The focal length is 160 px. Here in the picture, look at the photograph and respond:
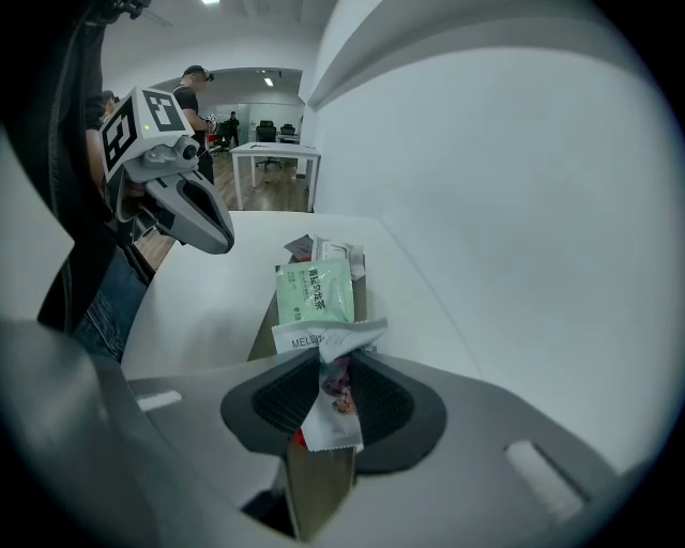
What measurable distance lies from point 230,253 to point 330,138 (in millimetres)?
1539

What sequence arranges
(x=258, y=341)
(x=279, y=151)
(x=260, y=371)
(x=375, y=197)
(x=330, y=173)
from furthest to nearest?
(x=279, y=151)
(x=330, y=173)
(x=375, y=197)
(x=258, y=341)
(x=260, y=371)

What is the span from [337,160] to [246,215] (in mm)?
970

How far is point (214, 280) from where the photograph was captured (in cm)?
25.2

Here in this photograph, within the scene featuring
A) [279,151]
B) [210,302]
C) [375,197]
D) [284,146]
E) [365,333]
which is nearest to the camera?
[365,333]

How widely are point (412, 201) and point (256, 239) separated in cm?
42.4

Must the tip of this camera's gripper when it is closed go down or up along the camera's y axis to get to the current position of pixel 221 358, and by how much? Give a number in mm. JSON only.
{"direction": "down", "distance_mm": 66}

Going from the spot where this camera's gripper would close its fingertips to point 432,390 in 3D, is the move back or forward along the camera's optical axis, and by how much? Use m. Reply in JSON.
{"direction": "back", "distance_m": 0.053}

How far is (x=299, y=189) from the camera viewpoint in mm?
2645

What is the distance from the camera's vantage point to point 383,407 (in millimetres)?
69

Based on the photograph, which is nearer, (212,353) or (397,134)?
(212,353)

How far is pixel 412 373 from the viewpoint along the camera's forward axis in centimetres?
6.9

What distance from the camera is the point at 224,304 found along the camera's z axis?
0.746 feet

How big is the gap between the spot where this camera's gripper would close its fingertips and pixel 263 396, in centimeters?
5.8

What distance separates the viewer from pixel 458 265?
0.293m

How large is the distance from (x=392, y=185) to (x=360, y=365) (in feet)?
1.822

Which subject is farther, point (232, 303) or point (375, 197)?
point (375, 197)

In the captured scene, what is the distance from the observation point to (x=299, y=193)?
2538 millimetres

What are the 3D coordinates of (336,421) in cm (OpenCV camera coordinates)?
(-0.4, 15.1, 12.7)

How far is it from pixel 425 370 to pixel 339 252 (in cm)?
18.8

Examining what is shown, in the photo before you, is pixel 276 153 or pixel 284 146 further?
pixel 284 146

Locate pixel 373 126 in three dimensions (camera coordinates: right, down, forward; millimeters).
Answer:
(143, -640, 571)

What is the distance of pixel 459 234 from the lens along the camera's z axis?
0.287 meters

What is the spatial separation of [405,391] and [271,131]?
467.6 centimetres

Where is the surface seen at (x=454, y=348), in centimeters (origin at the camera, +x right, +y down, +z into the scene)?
(21.7, 14.9, 25.5)

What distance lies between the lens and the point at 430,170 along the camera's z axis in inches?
13.28

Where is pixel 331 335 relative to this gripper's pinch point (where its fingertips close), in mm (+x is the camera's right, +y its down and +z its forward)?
(0, -8, 0)
